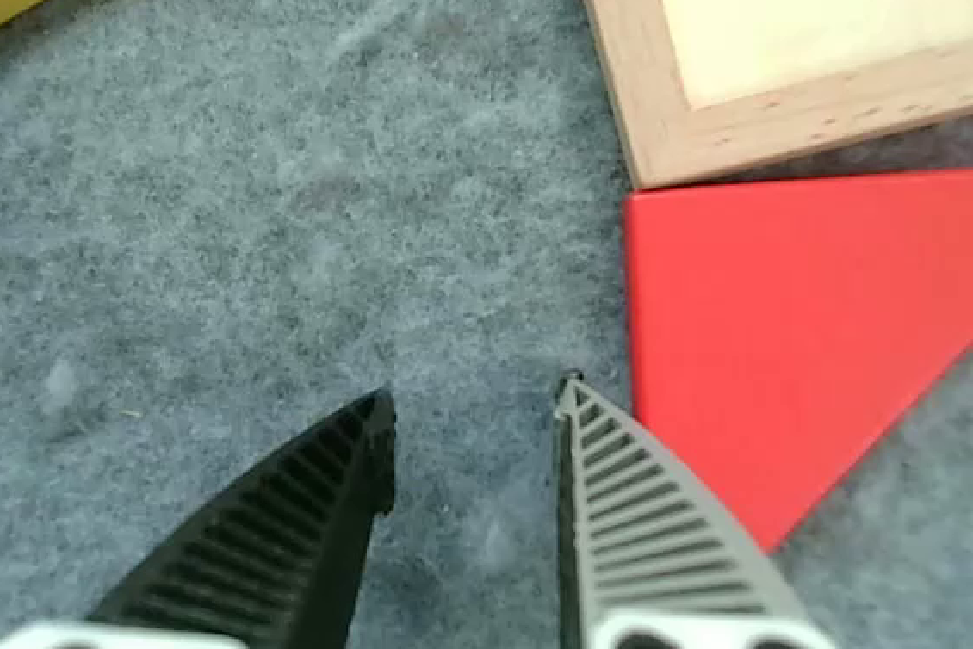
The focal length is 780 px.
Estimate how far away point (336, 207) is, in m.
0.129
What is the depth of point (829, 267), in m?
0.109
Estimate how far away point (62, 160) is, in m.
0.137
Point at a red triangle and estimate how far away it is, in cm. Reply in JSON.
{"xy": [798, 307], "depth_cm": 11.0}
